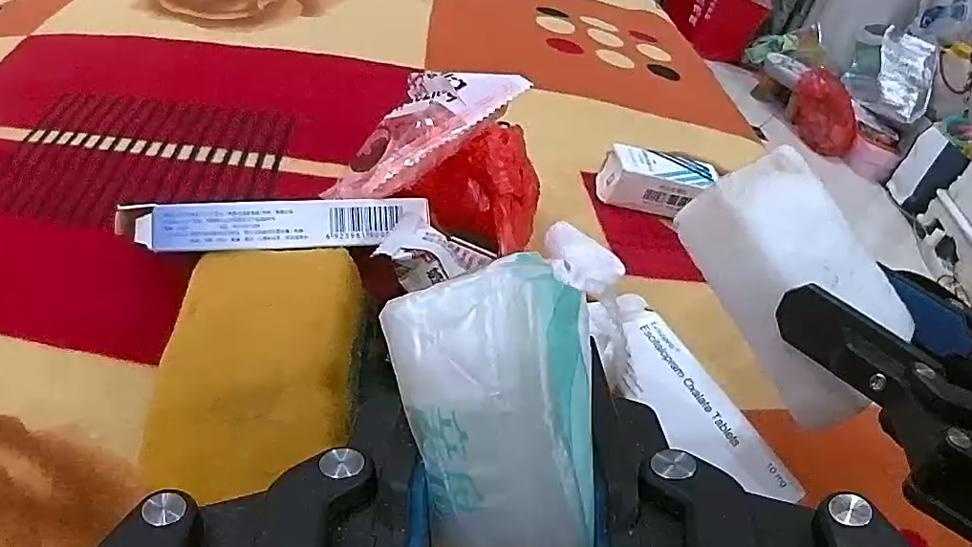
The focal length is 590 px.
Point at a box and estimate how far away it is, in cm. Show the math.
Location: (637, 178)
Endpoints: (650, 211), (662, 152)
Size in the image = √((662 - 650)² + (211 - 152)²) = 60 px
True size ≈ 3.7 cm
Depth = focal length × true size / size in the image = 590 × 3.7 / 60 = 36.4 cm
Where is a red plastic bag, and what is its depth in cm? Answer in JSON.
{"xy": [823, 117], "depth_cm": 182.6}
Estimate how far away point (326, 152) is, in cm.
31.5
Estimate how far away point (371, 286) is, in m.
0.217
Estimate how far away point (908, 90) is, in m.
1.782
